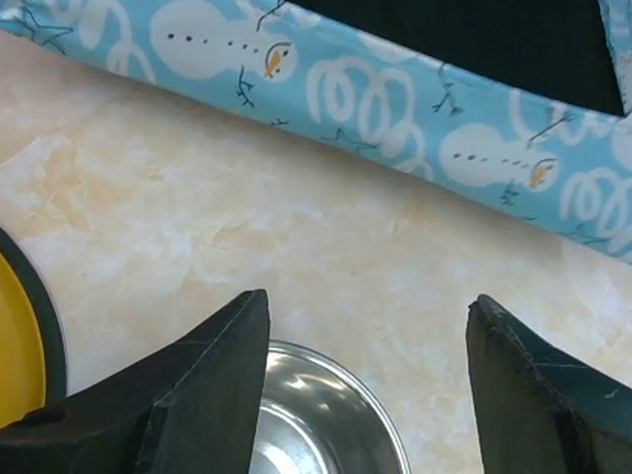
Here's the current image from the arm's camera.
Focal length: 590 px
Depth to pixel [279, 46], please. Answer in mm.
258
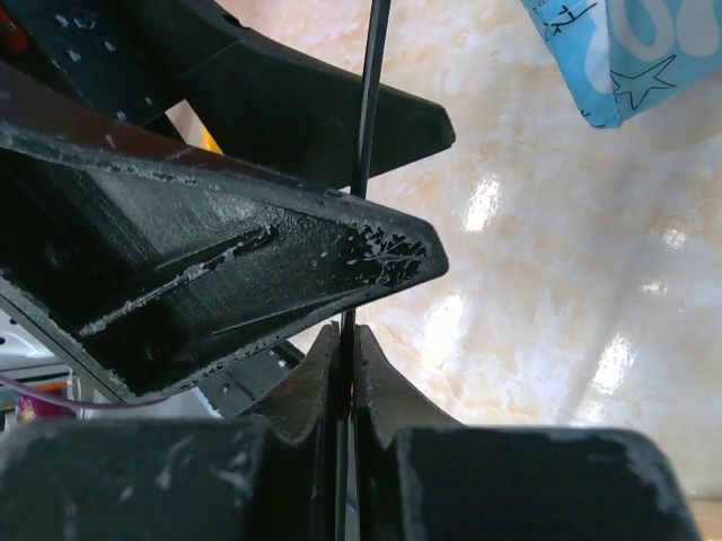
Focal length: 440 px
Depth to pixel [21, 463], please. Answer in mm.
33
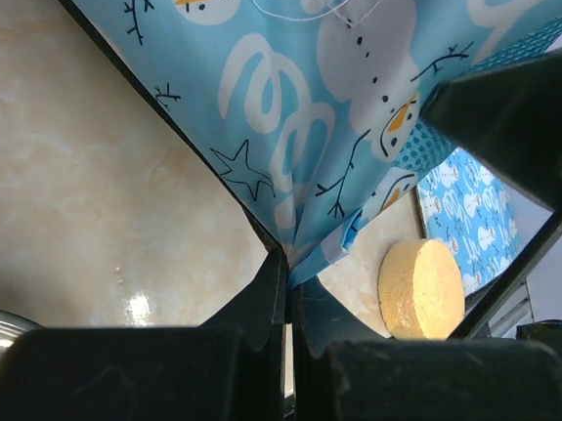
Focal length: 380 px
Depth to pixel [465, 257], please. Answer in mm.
476
